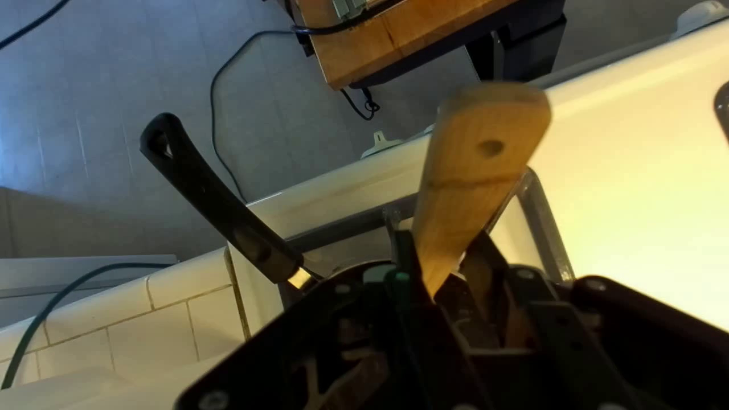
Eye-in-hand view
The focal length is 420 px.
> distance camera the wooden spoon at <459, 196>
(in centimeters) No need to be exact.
13
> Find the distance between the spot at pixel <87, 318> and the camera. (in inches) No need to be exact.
19
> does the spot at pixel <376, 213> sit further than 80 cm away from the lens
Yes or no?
no
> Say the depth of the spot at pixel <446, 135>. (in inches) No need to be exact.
4
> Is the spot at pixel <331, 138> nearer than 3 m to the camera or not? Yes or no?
yes
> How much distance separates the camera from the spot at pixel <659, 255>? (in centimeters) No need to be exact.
33
